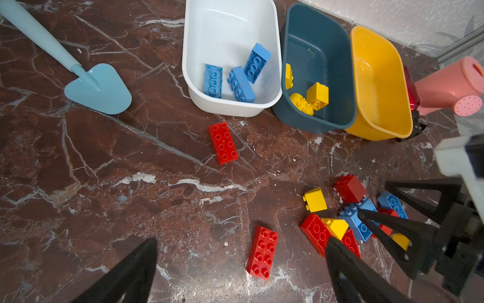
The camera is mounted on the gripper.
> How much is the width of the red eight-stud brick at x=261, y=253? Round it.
About 4 cm
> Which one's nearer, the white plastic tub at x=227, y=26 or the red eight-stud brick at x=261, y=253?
The red eight-stud brick
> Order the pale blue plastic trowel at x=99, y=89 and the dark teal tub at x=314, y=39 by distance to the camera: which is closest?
The pale blue plastic trowel
